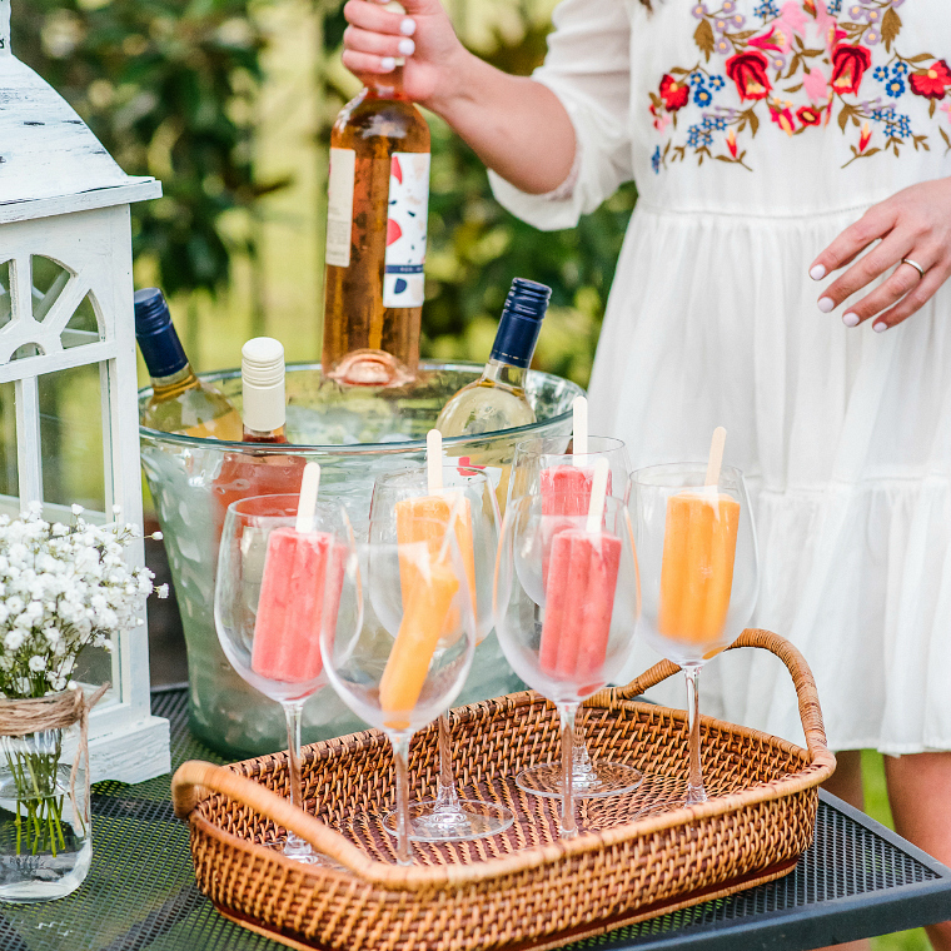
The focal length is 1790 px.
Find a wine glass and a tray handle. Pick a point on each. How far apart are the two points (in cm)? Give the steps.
Wine glass: pixel (479, 582), depth ~ 105.6 cm
Tray handle: pixel (790, 662), depth ~ 115.2 cm
Offset across the image ~ 20.9 cm
Depth offset = 115.2 - 105.6 = 9.6 cm
Distance = sqrt(offset across the image**2 + depth offset**2) = sqrt(20.9**2 + 9.6**2) = 23.0 cm
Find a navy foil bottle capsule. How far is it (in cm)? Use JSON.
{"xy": [521, 322], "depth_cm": 121.8}
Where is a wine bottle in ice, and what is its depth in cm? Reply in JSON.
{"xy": [377, 237], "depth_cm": 131.9}
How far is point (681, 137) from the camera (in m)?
1.450
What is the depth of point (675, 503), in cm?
104.7
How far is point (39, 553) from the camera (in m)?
1.056
